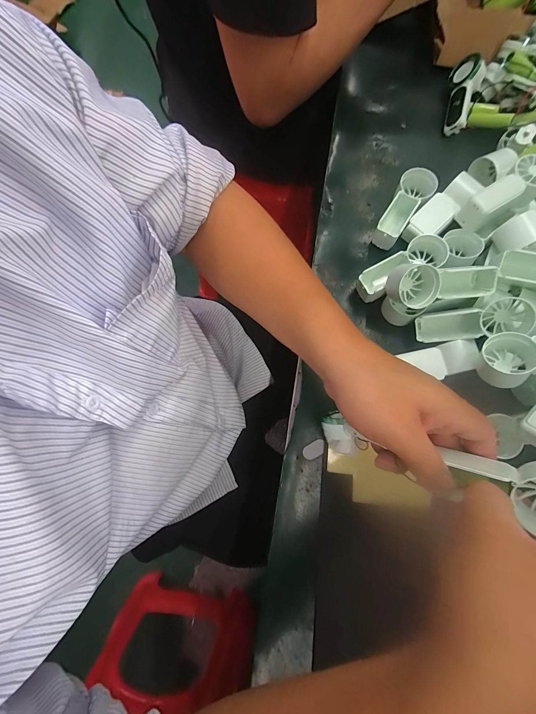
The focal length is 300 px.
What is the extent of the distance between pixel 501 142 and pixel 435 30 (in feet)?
0.58

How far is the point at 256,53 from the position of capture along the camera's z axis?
0.34 metres

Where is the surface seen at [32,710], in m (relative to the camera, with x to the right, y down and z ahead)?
(-0.138, 0.206, 0.172)

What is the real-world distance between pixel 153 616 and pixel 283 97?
1.28m

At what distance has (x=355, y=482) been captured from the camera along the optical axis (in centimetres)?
29.8

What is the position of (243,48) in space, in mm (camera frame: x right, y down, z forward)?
(-27, -340, 346)

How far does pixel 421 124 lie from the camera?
15.94 inches

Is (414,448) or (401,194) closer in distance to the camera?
(414,448)

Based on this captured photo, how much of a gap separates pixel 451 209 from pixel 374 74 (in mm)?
250

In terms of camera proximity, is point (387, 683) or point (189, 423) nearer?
point (387, 683)

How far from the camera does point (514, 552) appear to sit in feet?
0.48

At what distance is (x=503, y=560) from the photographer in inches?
5.72

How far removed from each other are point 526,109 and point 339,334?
406mm

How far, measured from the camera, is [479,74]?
1.254 feet

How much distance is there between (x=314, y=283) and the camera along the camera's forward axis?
0.25 m

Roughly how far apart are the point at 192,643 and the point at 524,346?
112.1 cm

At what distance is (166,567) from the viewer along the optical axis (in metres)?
0.94

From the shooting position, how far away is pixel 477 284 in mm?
312

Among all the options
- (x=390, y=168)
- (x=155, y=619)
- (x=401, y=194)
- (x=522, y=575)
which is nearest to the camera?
(x=522, y=575)

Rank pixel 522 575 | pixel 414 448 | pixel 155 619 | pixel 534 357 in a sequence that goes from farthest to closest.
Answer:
pixel 155 619 → pixel 534 357 → pixel 414 448 → pixel 522 575

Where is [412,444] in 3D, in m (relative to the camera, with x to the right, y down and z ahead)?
(0.091, 0.056, 0.190)

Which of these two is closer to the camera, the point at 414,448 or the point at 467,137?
the point at 414,448

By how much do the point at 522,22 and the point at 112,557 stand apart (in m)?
0.74
